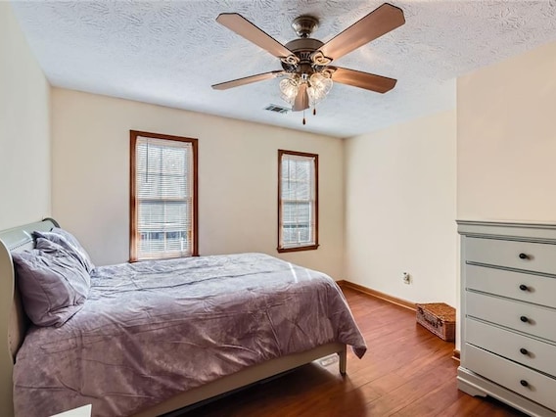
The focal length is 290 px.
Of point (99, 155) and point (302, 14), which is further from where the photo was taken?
point (99, 155)

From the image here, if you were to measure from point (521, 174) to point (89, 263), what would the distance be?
3432 millimetres

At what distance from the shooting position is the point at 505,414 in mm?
1916

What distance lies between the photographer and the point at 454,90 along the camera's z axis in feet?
9.39

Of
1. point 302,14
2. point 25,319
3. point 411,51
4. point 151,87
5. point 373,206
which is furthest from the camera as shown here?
point 373,206

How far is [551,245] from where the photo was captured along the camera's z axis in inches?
67.4

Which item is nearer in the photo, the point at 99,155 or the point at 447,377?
the point at 447,377

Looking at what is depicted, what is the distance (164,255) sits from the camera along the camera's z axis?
3482 mm

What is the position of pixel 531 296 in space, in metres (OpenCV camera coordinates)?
(1.57, 0.54, 1.81)

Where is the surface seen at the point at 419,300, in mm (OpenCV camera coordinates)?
(1826, 1182, 3761)

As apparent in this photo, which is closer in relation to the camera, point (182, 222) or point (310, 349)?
point (310, 349)

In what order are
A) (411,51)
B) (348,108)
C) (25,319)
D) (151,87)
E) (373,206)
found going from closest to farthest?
(25,319), (411,51), (151,87), (348,108), (373,206)

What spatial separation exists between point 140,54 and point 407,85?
234 cm

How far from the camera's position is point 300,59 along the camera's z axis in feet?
5.96

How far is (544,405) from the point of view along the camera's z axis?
1.75 metres

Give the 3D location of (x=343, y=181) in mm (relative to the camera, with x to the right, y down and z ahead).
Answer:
(1119, -462, 5020)

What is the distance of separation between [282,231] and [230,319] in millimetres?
2635

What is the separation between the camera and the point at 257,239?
417 centimetres

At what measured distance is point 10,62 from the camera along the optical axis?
1.70 meters

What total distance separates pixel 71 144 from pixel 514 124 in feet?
13.0

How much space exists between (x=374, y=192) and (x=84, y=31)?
3.83 metres

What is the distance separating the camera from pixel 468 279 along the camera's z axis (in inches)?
83.8

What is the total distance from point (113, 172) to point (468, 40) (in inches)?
134
